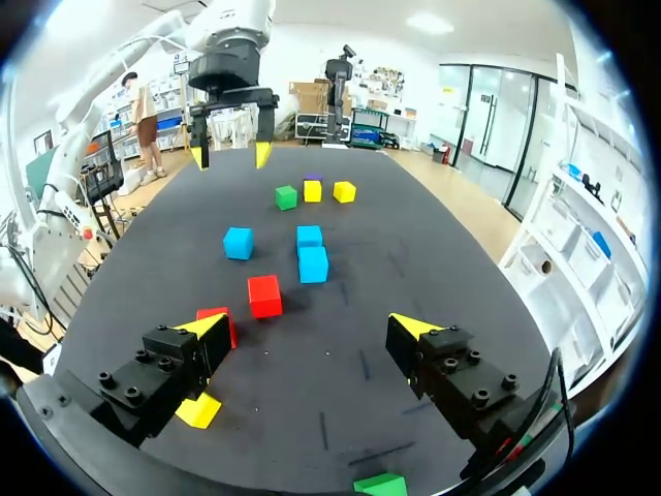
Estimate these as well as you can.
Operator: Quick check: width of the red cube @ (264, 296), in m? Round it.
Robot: 0.03 metres.
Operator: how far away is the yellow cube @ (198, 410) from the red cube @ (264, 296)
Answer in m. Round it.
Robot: 0.12 metres.
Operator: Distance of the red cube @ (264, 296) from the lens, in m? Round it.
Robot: 0.20 metres.
